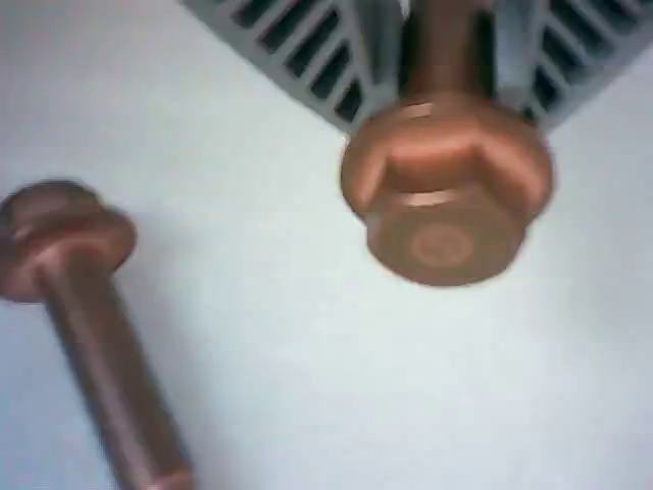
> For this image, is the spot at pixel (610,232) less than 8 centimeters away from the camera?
No
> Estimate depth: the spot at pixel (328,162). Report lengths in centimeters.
Around 16.5 centimeters
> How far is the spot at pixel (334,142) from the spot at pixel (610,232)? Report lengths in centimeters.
Around 11.3 centimeters
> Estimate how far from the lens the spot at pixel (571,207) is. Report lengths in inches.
Around 6.9 inches
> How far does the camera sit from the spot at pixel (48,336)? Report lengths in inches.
Around 7.5 inches
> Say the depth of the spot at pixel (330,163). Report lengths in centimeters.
Around 16.5 centimeters
